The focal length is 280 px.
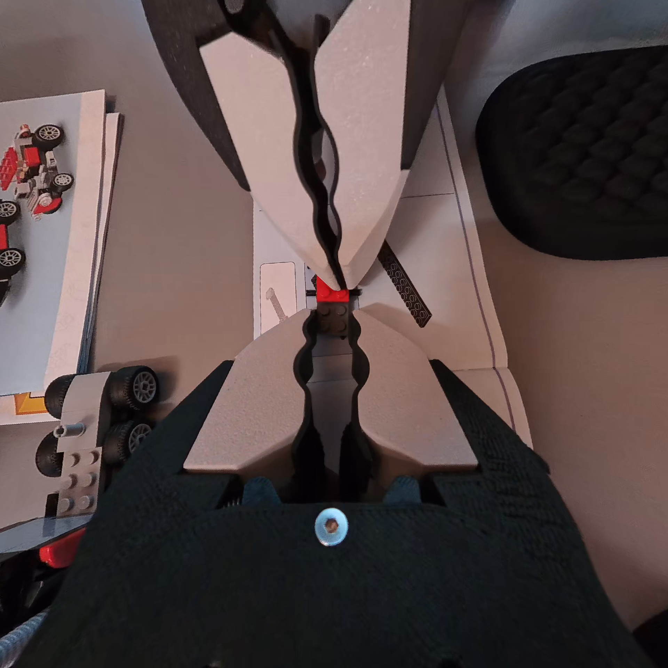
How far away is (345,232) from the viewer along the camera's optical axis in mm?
110

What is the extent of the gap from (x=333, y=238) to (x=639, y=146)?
167mm

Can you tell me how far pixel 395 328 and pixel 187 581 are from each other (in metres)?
0.12

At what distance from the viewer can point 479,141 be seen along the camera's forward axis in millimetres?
168

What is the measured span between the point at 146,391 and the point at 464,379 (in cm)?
15.3

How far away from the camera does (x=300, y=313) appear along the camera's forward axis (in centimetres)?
12.1

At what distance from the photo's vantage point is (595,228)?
5.41 inches

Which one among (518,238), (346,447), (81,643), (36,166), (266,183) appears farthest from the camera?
(36,166)

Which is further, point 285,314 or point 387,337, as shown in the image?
point 285,314

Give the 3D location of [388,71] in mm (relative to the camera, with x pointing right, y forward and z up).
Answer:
(15, 79, 74)

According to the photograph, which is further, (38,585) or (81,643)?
(38,585)

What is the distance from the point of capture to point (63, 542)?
84 mm

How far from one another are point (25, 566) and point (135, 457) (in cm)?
5.7

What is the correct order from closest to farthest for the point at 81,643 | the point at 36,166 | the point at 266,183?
the point at 81,643
the point at 266,183
the point at 36,166

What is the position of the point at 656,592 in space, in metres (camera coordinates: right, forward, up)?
(0.131, 0.114, -0.105)

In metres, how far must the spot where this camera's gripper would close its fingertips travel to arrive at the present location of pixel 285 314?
0.03

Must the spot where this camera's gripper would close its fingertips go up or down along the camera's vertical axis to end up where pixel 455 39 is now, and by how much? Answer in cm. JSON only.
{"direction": "up", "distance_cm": 6.6}

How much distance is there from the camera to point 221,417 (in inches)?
2.94

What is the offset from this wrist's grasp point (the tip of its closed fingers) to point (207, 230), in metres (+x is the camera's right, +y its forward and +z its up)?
(-0.074, 0.021, 0.051)

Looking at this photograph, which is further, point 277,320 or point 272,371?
point 277,320

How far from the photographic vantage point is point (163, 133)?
18.4 centimetres

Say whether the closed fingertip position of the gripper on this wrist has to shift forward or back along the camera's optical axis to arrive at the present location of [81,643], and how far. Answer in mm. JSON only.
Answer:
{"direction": "back", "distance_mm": 106}

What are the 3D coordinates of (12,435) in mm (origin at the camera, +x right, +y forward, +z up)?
(-159, 138, -50)

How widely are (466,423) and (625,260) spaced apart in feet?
0.52

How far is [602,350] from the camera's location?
139 mm

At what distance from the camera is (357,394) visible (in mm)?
82

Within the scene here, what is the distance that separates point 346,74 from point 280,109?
0.02 meters
